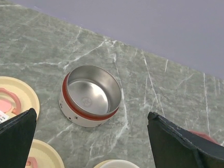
hey which is further back, the steel bowl near column 91, row 95 or the surface at column 22, row 156
(a) the steel bowl near column 91, row 95
(b) the surface at column 22, row 156
(a)

Range to the surface at column 84, row 75?
(a) 15.5 centimetres
(b) 25.2 centimetres
(c) 40.9 centimetres
(d) 9.5 centimetres
(c)

What's nearer the camera in this picture, the surface at column 185, row 152 or the surface at column 142, row 126?
(a) the surface at column 142, row 126
(b) the surface at column 185, row 152
(b)

Which of these is closer to the viewer: the surface at column 37, row 119 or the surface at column 205, row 56?
(a) the surface at column 205, row 56
(b) the surface at column 37, row 119
(b)

